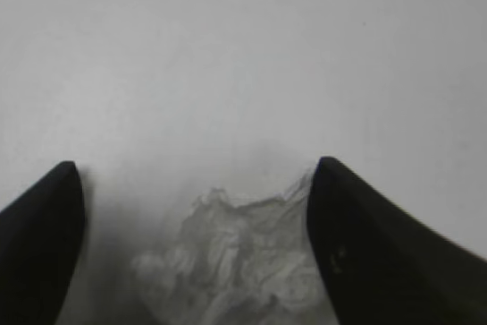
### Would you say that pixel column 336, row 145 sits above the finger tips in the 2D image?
yes

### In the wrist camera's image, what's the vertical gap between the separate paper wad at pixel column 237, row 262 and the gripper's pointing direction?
0.4 inches down

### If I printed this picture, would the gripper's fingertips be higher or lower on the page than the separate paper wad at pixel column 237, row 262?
higher

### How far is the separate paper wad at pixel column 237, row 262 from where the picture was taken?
4.4 inches

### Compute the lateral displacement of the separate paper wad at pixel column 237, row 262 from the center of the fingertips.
0.4 inches right

